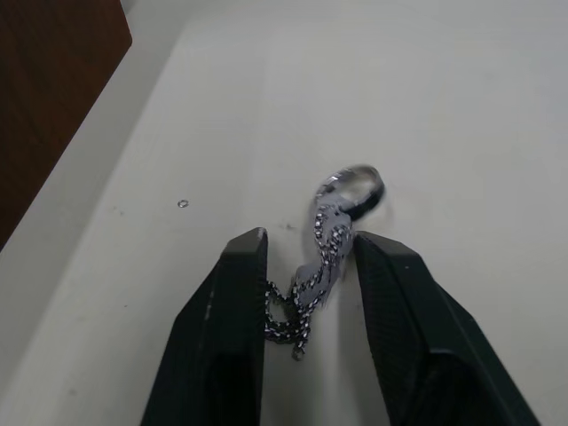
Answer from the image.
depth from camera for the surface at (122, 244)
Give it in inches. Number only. 4.1
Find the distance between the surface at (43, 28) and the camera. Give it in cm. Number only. 11.4
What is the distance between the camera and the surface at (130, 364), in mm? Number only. 84
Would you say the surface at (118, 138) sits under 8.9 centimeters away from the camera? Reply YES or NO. NO.
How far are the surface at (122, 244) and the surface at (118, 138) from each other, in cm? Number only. 5.0
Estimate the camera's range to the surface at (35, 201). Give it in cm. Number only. 11.3
